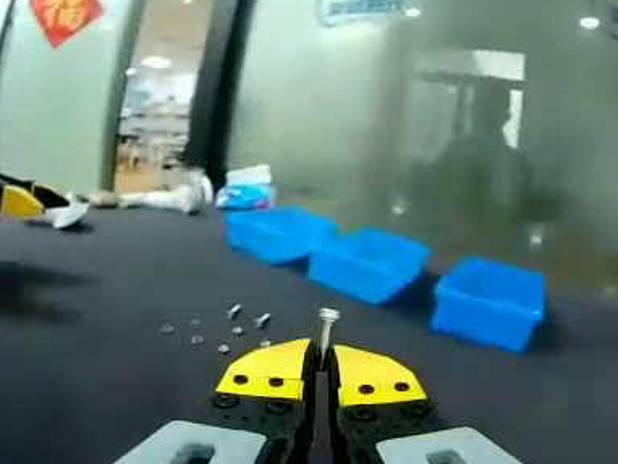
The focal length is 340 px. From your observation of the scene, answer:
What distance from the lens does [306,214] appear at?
0.649 metres

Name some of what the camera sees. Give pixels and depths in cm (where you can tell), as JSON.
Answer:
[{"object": "small silver screw", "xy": [327, 319]}, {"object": "red diamond-shaped sign", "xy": [67, 5], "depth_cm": 111.6}]

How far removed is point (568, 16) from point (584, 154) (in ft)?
0.868

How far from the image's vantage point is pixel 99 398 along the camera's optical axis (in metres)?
0.182

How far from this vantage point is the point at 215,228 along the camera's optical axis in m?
0.637

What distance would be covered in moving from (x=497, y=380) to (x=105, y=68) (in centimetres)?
194.7

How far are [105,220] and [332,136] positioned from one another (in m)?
0.523

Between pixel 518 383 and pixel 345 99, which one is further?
pixel 345 99

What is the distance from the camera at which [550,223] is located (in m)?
0.502

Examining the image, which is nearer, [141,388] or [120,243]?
[141,388]

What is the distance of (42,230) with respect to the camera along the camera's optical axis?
0.430m

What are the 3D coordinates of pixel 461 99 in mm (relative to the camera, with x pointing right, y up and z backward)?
(293, 247, -573)

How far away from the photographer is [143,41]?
147.9 cm

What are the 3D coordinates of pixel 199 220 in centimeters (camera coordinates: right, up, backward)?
(-22.3, 1.9, -67.7)

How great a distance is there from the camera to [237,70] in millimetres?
954

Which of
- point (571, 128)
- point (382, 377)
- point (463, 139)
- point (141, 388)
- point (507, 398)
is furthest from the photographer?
point (463, 139)

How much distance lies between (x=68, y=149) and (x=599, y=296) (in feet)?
6.779

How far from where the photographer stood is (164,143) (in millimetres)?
1500
